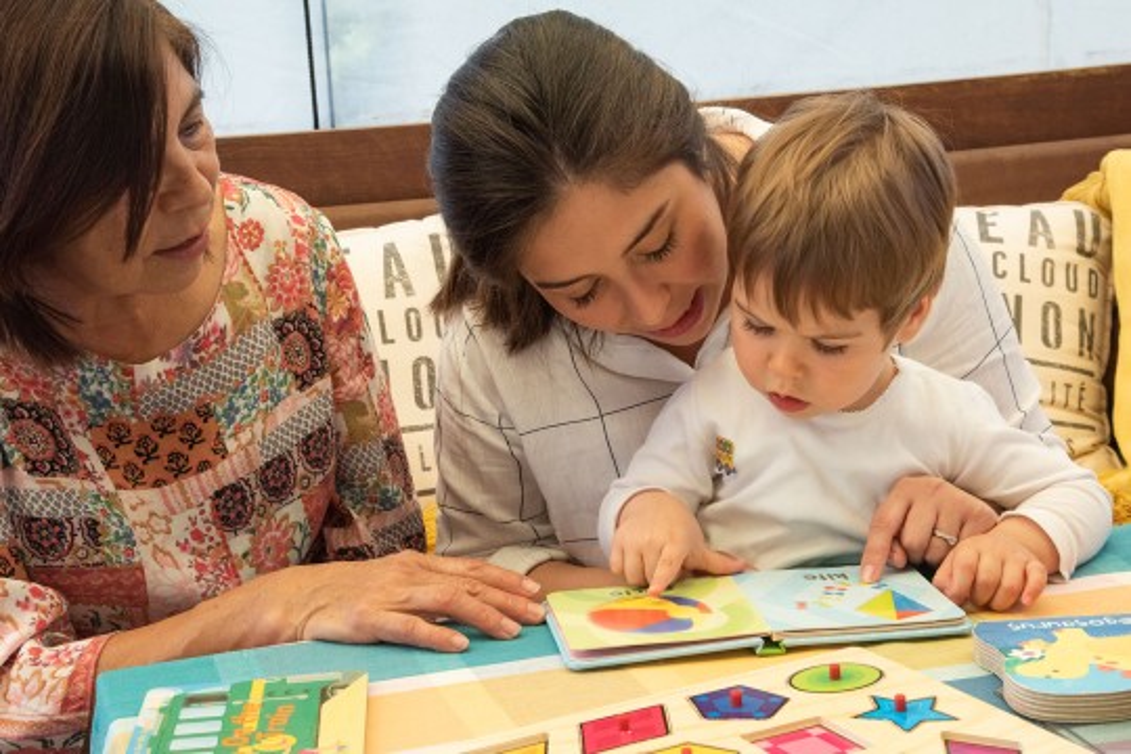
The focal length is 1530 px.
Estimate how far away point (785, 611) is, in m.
1.218
